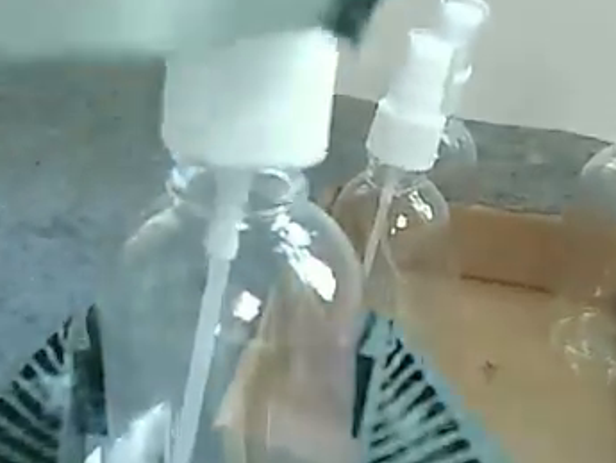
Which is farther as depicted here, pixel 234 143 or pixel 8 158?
pixel 8 158

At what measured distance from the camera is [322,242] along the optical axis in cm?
11.7

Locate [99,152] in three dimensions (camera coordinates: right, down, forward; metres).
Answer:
(-0.125, -0.047, 0.475)

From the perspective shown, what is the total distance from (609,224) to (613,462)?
8.9 cm

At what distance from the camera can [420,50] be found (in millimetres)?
246

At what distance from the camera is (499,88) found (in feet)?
1.606

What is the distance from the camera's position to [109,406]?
12.5cm

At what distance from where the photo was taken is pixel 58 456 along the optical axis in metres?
0.097

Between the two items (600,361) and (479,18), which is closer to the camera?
(479,18)

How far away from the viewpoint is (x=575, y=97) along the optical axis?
47.3 cm

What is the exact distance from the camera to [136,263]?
120mm

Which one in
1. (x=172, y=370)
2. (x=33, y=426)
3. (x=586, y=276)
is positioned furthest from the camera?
(x=586, y=276)

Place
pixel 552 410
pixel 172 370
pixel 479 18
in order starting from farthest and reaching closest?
pixel 552 410 > pixel 479 18 > pixel 172 370

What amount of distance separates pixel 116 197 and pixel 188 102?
34.8cm

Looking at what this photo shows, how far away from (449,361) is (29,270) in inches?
7.92

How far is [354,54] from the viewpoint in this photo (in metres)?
0.518

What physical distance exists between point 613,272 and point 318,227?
0.880 ft

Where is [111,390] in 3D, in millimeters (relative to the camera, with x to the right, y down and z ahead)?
(-30, 24, 124)

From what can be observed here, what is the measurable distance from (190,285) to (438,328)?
10.04 inches

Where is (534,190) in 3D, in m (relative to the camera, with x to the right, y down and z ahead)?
(0.122, -0.022, 0.443)

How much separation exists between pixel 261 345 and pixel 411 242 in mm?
161

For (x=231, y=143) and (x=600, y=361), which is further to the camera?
(x=600, y=361)

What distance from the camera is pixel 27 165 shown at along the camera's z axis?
0.463m
